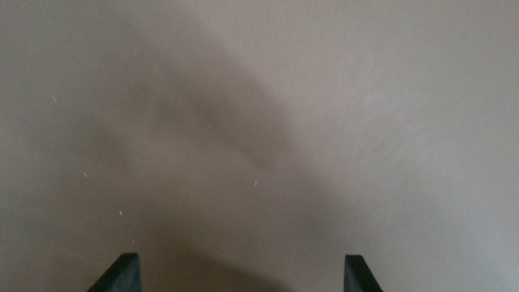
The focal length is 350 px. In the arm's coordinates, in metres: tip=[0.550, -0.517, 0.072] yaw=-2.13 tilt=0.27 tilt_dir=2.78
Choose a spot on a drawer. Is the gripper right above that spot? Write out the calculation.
Drawer: at (239, 291)
Where the gripper would land: (241, 197)
Gap right in the picture ≈ -0.005 m
Gap up in the picture ≈ -0.082 m
Picture right, in the arm's axes = (cos(yaw), sin(yaw)) = (cos(-2.13), sin(-2.13)) = (-0.531, -0.848)
Picture up, in the arm's axes = (-sin(yaw), cos(yaw)) = (0.848, -0.531)
Move = gap right × picture right + gap up × picture up = -0.005 × (-0.531, -0.848) + (-0.082) × (0.848, -0.531) = (-0.067, 0.048) m
Goal = tip + move = (0.550, -0.517) + (-0.067, 0.048) = (0.483, -0.469) m
Distance to move = √((-0.067)² + 0.048²) = 0.082 m
Lined up (within 0.02 m)? 0.082 ≥ 0.02, so no
